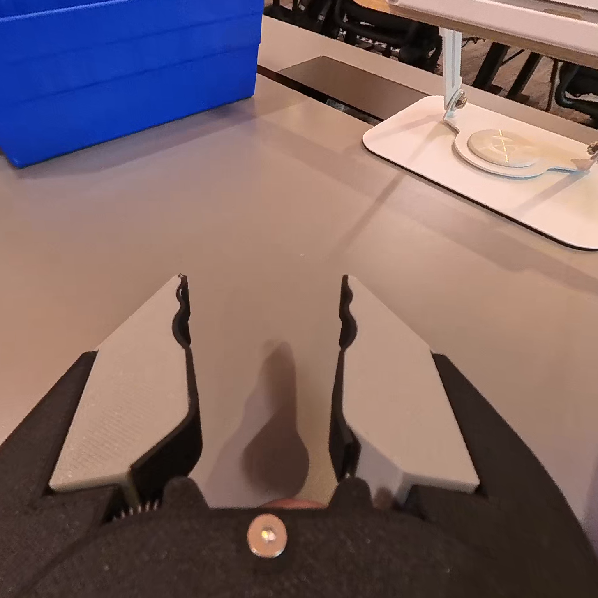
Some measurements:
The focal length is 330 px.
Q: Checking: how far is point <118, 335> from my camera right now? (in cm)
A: Roughly 9.1cm.
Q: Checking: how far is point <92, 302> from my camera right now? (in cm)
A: Roughly 20.1cm.
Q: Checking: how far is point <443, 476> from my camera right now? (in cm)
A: Roughly 6.4cm.
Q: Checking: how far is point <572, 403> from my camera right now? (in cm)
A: Roughly 19.6cm.
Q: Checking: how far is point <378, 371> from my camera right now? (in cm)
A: Roughly 8.6cm.
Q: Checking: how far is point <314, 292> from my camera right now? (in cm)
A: Roughly 22.5cm.
